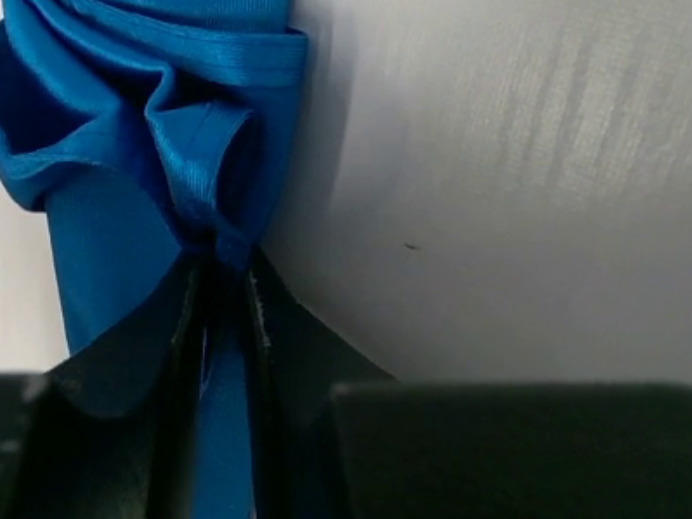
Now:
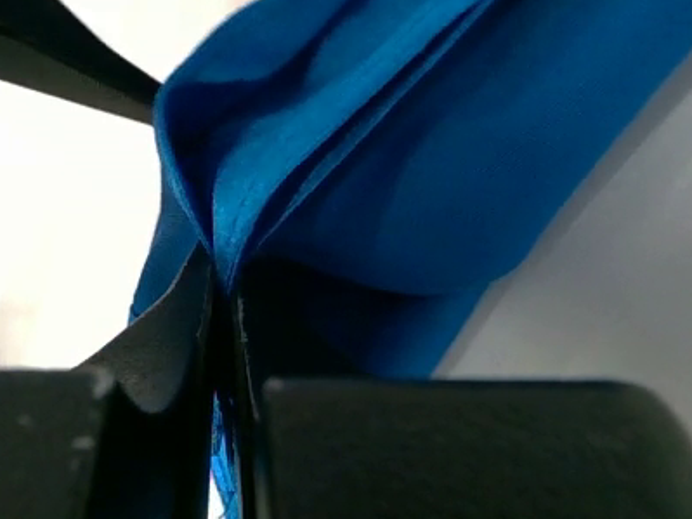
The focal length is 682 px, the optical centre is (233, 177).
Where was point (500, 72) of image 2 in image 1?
hidden
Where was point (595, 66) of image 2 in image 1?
hidden
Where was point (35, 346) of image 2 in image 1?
out of view
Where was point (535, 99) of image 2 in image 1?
hidden
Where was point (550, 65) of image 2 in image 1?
hidden
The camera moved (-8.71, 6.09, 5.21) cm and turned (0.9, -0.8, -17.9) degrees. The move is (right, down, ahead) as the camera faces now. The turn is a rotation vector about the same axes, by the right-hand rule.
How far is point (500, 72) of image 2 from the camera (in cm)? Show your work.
Same point in image 1: hidden, so can't triangulate
Estimated depth ≈ 11.8 cm
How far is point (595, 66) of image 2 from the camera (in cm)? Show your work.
Same point in image 1: hidden, so can't triangulate
Estimated depth ≈ 11.2 cm
